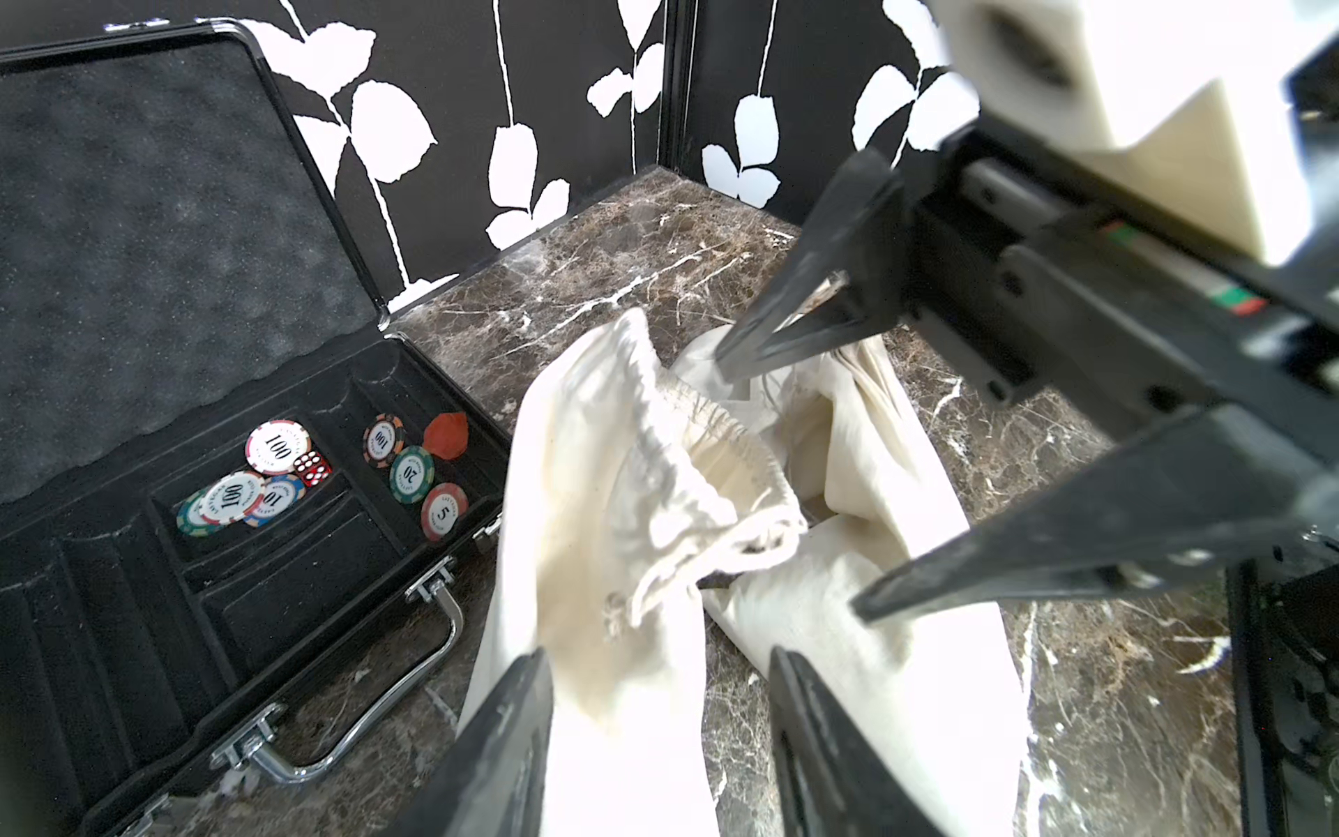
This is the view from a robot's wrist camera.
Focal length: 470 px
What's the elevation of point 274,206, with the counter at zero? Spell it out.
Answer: Fifteen centimetres.
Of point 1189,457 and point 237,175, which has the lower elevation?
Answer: Point 237,175.
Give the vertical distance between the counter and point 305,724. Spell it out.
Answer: Zero centimetres.
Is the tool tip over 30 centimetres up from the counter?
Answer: No.
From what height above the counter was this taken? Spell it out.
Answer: Thirty-three centimetres.
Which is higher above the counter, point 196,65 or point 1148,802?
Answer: Point 196,65.
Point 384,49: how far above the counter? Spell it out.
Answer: Twenty centimetres.
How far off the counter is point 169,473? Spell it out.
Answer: Three centimetres.
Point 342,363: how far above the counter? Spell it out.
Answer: Four centimetres.
